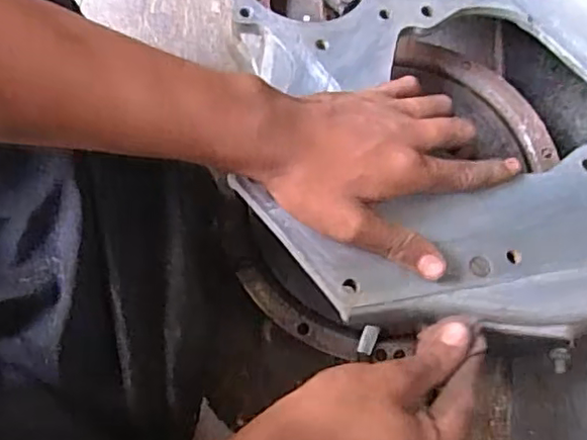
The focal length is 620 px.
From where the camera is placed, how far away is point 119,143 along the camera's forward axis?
0.338m

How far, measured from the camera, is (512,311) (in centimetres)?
37.9

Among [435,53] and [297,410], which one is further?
[435,53]

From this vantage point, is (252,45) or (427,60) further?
(427,60)

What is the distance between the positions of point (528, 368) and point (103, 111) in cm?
37.7

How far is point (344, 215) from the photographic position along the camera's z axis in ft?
1.175

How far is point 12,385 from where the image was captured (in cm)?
37.9

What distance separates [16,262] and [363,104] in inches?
9.00

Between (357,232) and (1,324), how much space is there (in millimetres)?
215

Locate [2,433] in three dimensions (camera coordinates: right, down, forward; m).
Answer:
(-0.171, 0.126, 0.372)

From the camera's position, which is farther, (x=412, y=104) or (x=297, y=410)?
(x=412, y=104)

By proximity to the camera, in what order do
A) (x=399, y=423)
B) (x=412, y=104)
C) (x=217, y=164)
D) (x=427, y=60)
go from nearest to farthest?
(x=399, y=423) < (x=217, y=164) < (x=412, y=104) < (x=427, y=60)

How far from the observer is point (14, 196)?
1.216 feet

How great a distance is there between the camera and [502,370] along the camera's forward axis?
49.6cm

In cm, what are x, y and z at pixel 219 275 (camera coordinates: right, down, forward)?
(-5.8, 4.4, 49.8)

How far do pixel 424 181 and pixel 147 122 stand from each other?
166 mm

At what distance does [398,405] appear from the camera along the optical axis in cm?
32.2

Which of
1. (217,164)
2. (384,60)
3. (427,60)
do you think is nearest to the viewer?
(217,164)

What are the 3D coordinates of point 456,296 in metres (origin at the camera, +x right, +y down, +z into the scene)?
(0.100, 0.047, 0.378)

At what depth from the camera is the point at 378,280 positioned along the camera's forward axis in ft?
1.235

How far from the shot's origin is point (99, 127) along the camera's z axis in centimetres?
32.5

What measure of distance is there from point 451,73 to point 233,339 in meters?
0.284

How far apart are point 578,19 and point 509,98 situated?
0.267 ft
